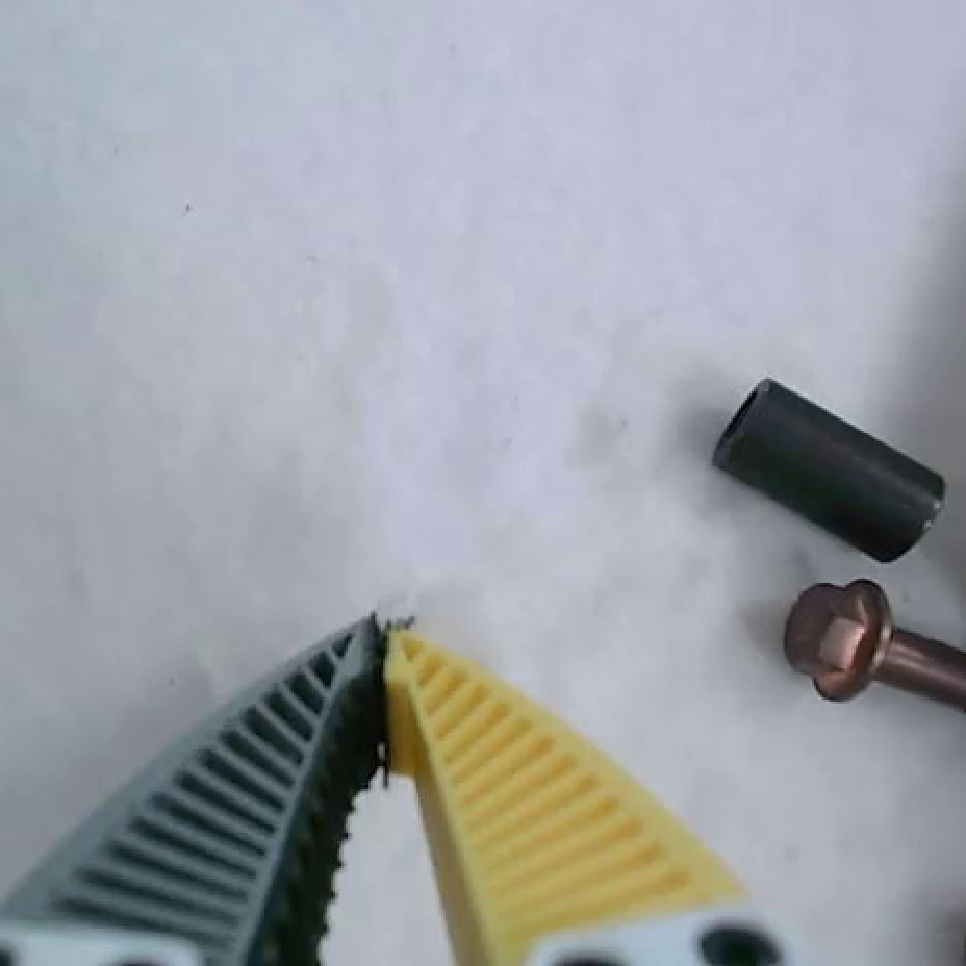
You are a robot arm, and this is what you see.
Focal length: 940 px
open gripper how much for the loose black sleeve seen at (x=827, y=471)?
The loose black sleeve seen at (x=827, y=471) measures 1.7 cm across.
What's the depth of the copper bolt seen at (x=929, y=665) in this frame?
The depth of the copper bolt seen at (x=929, y=665) is 15.2 cm.
